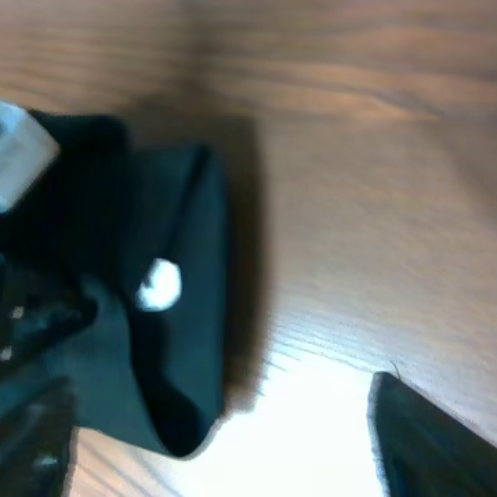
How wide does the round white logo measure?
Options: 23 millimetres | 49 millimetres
23 millimetres
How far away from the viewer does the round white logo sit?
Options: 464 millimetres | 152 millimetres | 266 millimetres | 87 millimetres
266 millimetres
